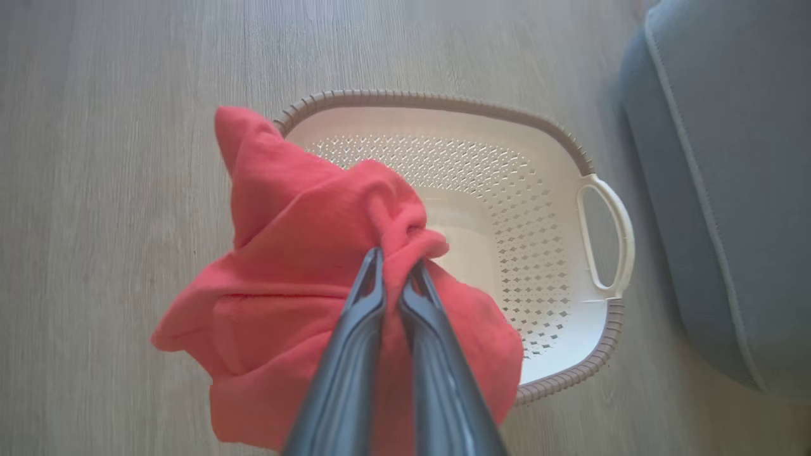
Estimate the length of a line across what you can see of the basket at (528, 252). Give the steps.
True size: about 27.7 cm
Edges: (387, 90), (612, 349)
Size in the image = sqrt((612 - 387)^2 + (349 - 90)^2) = 343 px
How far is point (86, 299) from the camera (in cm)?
28.2
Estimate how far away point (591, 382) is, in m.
0.417
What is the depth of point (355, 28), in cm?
43.2
